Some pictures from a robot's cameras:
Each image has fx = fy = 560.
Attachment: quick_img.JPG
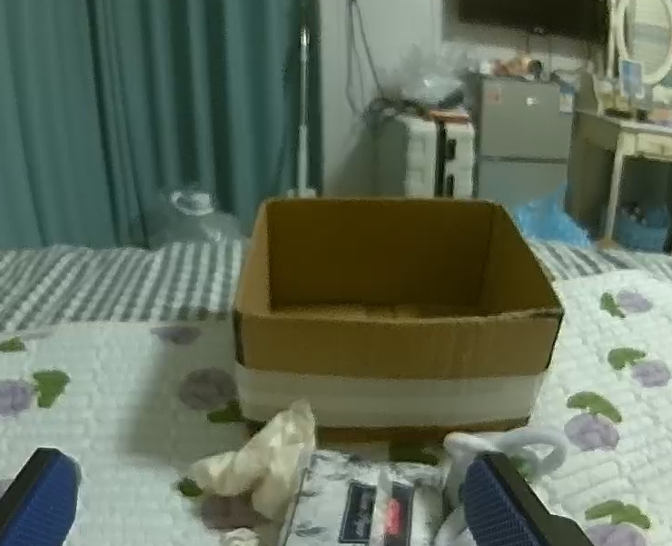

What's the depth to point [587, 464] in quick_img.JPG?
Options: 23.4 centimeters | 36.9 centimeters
36.9 centimeters
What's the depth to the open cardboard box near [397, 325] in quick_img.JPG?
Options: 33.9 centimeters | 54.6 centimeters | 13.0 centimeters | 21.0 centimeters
33.9 centimeters
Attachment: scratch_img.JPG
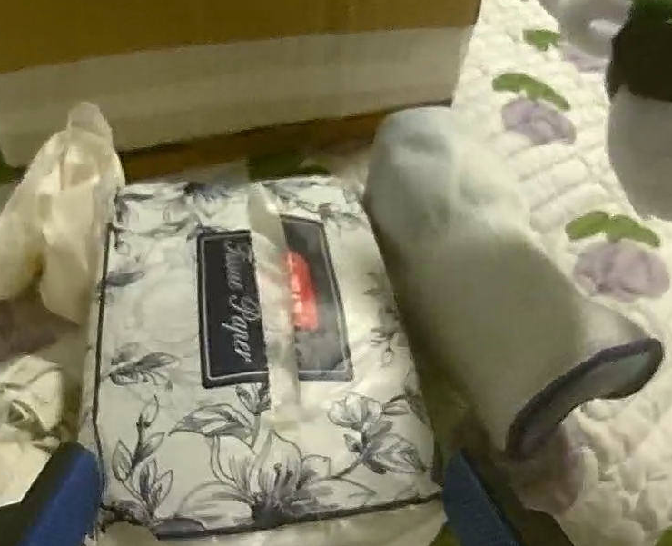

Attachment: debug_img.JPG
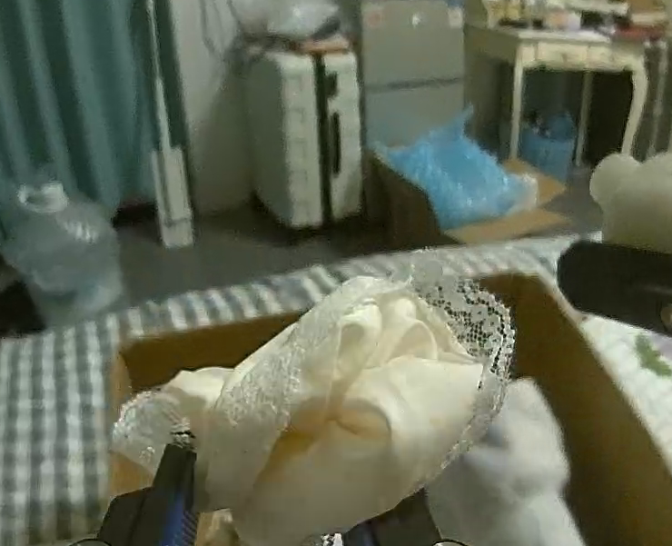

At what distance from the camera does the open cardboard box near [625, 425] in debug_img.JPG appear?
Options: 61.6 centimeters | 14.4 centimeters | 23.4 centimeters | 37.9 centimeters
23.4 centimeters
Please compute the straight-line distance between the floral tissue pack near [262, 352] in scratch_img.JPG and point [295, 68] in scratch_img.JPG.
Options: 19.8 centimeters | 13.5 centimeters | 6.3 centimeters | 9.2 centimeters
13.5 centimeters
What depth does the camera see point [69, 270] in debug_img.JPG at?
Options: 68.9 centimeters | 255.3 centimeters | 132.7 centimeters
132.7 centimeters
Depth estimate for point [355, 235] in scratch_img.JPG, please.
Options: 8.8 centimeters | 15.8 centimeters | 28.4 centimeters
15.8 centimeters
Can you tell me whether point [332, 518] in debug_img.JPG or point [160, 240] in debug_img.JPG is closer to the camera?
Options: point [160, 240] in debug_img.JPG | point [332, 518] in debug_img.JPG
point [332, 518] in debug_img.JPG
